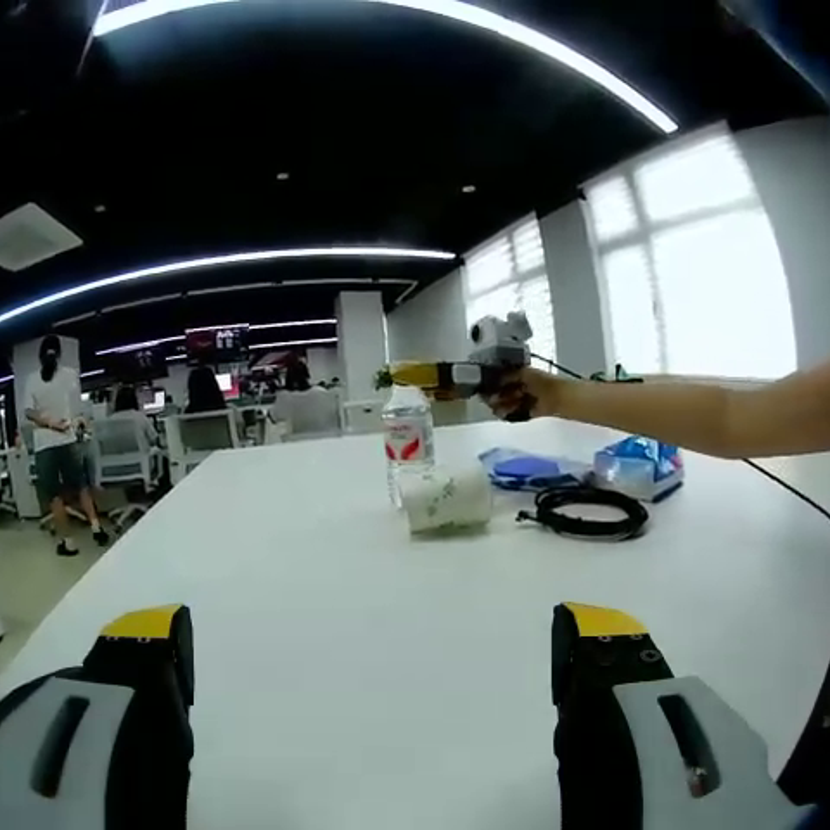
Q: Turn the image upside down: which of the paper roll or the thin white strip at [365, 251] would now appear higher?
A: the paper roll
Q: With two side-by-side cameras at this spot, which would have the smaller pixel offset between views: the paper roll or the thin white strip?
A: the thin white strip
Q: Calling sorted(objects, key=lambda o: o.y) on pixel coordinates with y pointing down, which is last, the paper roll or the thin white strip?
A: the paper roll
Q: If the camera were focused on the paper roll, would switching to the thin white strip mean focusing farther away?
A: yes
